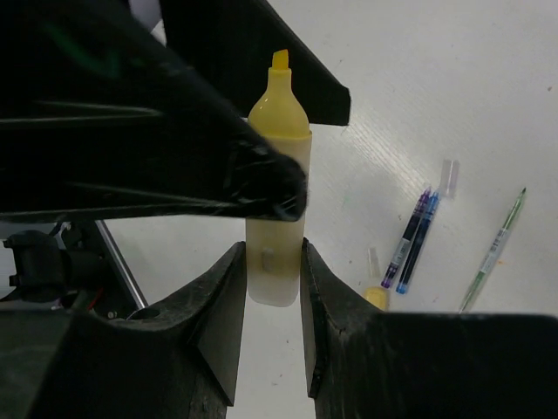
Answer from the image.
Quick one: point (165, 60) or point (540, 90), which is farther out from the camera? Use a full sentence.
Of point (540, 90) and point (165, 60), the one farther from the camera is point (540, 90).

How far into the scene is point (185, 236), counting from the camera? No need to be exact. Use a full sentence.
The estimated depth of point (185, 236) from the camera is 499mm.

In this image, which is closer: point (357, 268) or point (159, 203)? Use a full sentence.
Depth-wise, of point (357, 268) and point (159, 203), the nearer is point (159, 203).

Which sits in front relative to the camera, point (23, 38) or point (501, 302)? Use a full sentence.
Of the two, point (23, 38) and point (501, 302), the one nearest the camera is point (23, 38).

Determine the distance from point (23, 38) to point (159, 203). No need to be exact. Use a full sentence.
Going straight from point (23, 38) to point (159, 203) covers 43mm.

